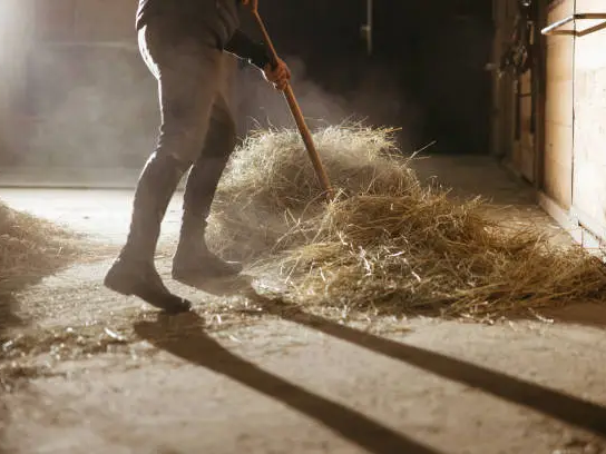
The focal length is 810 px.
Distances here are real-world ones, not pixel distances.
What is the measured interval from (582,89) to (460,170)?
3.37 m

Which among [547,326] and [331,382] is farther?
[547,326]

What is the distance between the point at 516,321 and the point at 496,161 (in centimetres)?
556

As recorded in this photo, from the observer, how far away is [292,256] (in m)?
2.98

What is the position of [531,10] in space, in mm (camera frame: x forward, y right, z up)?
(5194, 1472, 1393)

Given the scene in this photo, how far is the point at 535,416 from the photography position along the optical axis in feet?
5.18

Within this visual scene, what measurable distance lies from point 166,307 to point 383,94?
6.37m

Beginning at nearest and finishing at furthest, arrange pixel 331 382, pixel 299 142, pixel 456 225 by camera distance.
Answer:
1. pixel 331 382
2. pixel 456 225
3. pixel 299 142

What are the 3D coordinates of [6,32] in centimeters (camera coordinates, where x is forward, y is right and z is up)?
(791, -292, 191)

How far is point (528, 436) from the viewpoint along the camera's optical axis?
1485mm

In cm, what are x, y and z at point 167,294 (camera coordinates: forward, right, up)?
(240, -40, -20)

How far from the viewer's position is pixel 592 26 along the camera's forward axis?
3.38 m

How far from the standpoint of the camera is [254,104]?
8.00 m

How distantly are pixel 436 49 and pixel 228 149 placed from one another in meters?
5.92

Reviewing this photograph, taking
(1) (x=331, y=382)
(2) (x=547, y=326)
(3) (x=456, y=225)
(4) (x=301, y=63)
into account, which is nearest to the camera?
(1) (x=331, y=382)

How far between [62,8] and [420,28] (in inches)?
142

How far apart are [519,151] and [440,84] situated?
93.2 inches

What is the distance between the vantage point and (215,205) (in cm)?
355

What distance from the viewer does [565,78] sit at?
4.12 meters

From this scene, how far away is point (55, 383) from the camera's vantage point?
178 centimetres

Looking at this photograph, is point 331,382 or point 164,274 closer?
point 331,382

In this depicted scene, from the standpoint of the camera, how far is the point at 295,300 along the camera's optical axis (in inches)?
100.0

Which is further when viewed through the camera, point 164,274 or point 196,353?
point 164,274
